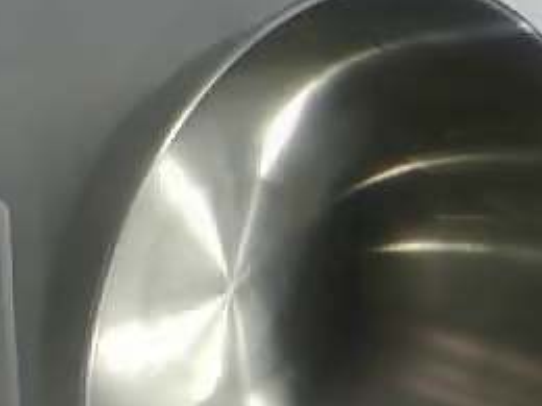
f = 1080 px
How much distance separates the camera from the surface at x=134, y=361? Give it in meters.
0.383

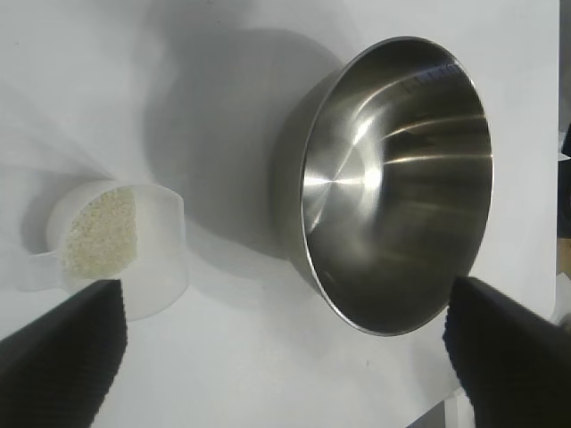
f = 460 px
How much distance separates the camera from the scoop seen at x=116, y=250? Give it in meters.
0.282

